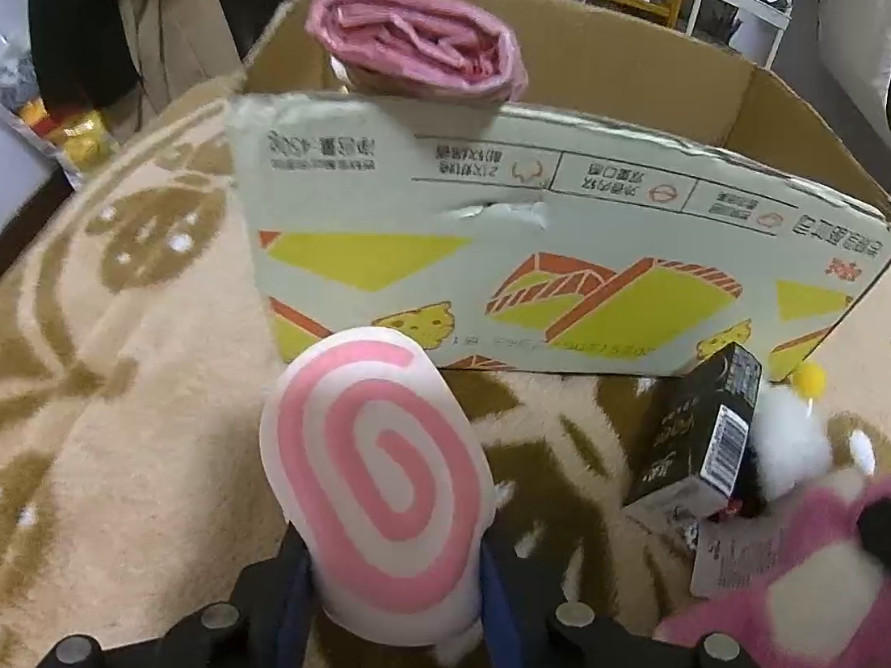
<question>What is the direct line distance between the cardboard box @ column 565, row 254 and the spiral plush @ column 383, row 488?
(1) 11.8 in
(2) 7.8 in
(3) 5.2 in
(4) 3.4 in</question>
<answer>(4)</answer>
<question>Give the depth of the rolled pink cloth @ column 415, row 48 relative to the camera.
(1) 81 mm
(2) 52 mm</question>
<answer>(1)</answer>
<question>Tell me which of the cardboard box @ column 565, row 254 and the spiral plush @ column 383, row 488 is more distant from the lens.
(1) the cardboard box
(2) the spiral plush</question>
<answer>(1)</answer>
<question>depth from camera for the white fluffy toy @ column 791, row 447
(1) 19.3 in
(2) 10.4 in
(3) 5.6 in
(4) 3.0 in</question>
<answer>(3)</answer>
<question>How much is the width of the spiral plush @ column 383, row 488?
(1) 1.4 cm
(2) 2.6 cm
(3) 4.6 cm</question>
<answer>(3)</answer>
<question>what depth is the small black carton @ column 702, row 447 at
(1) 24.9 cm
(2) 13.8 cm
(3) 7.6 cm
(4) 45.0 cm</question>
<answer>(2)</answer>
